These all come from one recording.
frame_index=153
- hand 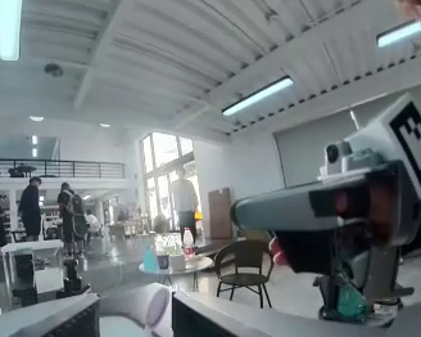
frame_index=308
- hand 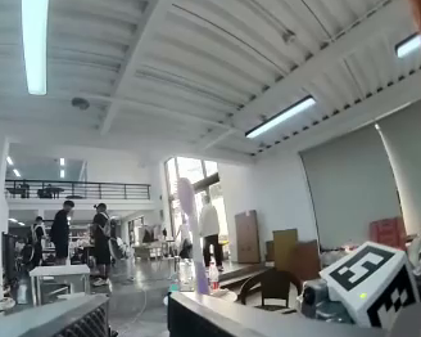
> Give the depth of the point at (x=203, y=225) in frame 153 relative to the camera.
5.19 m, roughly.
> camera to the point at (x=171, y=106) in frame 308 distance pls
Around 2.66 m.
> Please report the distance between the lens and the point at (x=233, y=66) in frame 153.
Around 2.66 m.
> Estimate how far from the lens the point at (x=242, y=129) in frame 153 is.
Depth: 4.95 m.
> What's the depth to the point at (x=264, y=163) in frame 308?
Roughly 4.90 m.
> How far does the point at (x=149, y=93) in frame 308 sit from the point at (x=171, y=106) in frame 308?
Just about 0.42 m.
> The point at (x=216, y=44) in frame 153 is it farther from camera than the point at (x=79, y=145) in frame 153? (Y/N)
N
